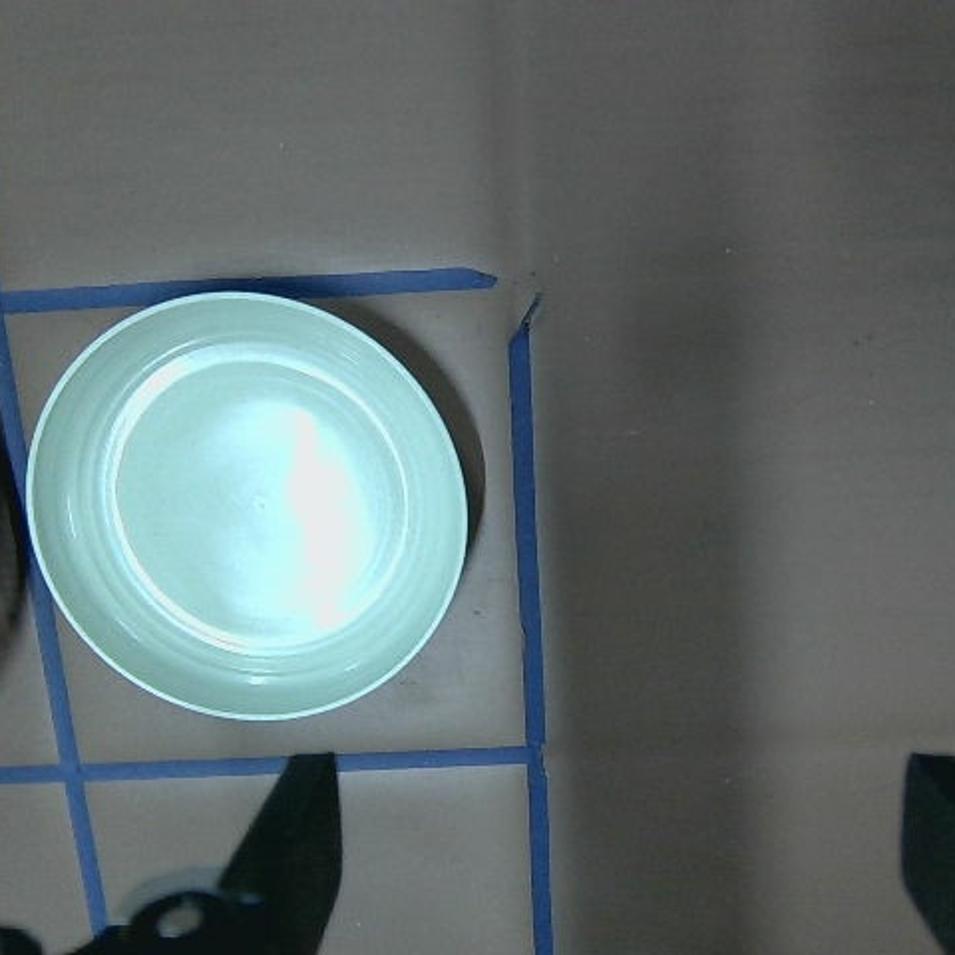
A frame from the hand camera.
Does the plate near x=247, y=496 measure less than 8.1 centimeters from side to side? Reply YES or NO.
NO

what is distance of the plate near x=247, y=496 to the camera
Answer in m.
0.433 meters

